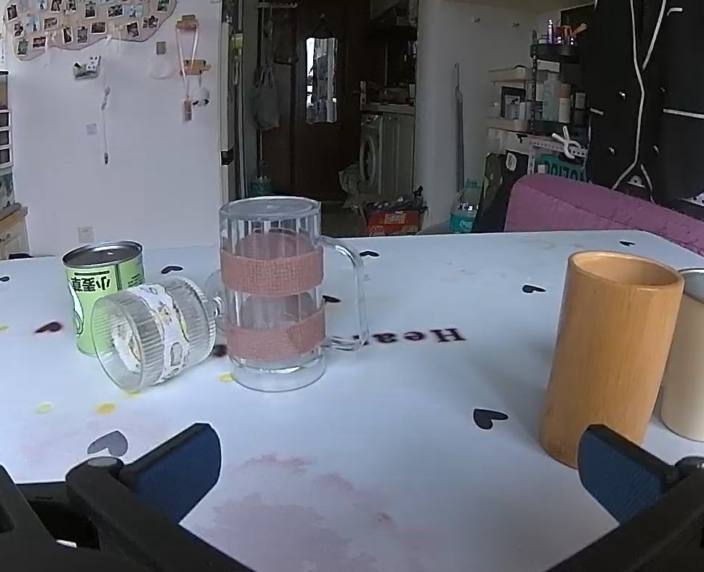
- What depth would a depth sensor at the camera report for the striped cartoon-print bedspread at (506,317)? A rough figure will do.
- Striped cartoon-print bedspread not visible
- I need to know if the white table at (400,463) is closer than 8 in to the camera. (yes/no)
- No
